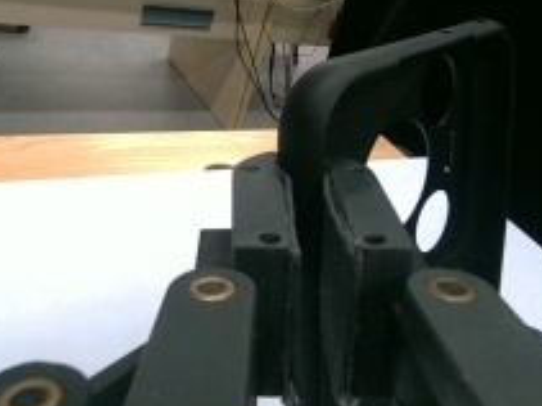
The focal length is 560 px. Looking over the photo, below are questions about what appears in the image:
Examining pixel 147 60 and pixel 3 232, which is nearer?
pixel 3 232

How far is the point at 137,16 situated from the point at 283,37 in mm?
473

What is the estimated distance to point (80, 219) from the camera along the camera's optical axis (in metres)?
0.392

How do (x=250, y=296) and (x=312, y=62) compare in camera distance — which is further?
(x=312, y=62)

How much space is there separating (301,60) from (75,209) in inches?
60.40

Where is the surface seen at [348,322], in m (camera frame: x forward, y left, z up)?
(0.083, -0.011, -0.017)

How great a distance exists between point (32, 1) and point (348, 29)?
0.815 m

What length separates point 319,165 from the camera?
105 mm

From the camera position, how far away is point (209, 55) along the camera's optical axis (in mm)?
1918

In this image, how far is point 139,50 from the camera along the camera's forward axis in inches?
85.67

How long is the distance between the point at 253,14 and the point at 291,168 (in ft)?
5.272

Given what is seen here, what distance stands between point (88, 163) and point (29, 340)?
8.36 inches

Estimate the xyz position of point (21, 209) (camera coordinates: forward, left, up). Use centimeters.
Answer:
(38.3, 17.5, -0.4)

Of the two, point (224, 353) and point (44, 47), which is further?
point (44, 47)

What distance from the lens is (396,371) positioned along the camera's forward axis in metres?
0.081

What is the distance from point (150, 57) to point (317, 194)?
7.131ft

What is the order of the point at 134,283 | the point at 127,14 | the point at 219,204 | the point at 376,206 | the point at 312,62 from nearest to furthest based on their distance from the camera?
the point at 376,206 < the point at 134,283 < the point at 219,204 < the point at 127,14 < the point at 312,62

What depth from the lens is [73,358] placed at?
0.303 metres

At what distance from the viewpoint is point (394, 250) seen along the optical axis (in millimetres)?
79

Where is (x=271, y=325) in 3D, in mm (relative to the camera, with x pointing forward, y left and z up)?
(83, 0, -18)

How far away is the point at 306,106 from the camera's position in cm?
10.5

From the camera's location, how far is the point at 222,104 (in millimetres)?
1889

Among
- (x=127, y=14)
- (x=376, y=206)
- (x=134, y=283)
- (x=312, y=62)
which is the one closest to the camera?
(x=376, y=206)
